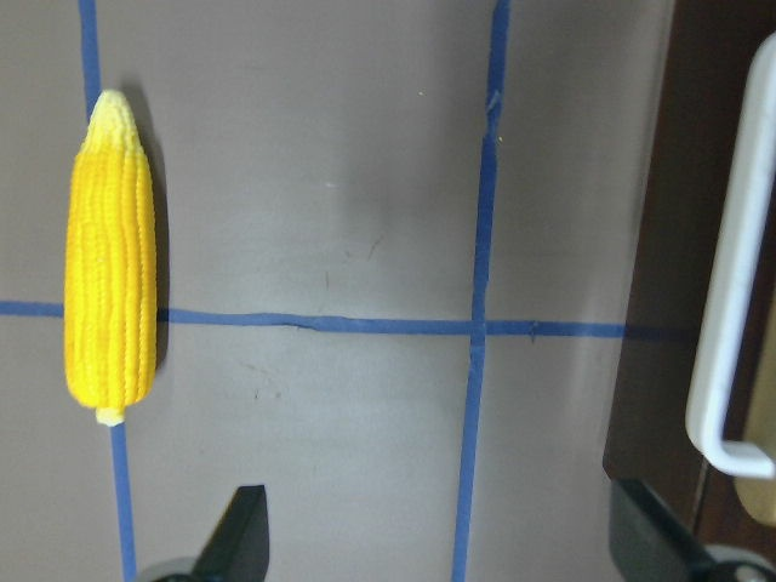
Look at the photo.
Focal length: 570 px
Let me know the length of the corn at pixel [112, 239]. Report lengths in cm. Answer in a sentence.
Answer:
The physical length of the corn at pixel [112, 239] comes to roughly 20.2 cm.
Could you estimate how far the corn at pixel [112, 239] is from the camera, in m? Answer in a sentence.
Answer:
In camera coordinates, the corn at pixel [112, 239] has a depth of 0.316 m.
